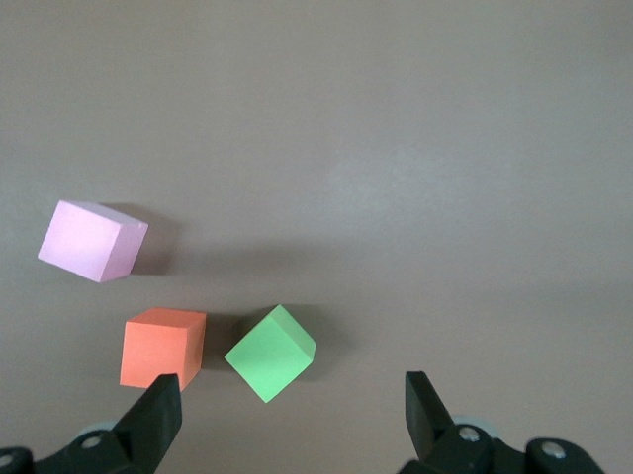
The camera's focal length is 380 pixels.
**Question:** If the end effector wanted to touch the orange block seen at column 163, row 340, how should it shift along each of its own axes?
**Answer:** 13.2 cm left, 5.7 cm down and 18.8 cm forward.

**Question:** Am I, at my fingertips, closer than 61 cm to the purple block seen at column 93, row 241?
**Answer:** Yes.

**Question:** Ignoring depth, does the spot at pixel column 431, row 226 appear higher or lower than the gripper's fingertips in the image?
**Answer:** Higher.

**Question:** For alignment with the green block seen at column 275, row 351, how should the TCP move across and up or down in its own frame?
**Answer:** 2.8 cm left and 6.7 cm down.

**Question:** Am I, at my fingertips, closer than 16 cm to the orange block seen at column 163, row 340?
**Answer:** No.

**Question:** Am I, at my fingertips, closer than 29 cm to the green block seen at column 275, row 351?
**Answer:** Yes.

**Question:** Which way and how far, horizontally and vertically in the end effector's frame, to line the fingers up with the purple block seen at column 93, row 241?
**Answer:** 19.6 cm left and 3.5 cm up.

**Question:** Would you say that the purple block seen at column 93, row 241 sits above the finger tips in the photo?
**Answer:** Yes.

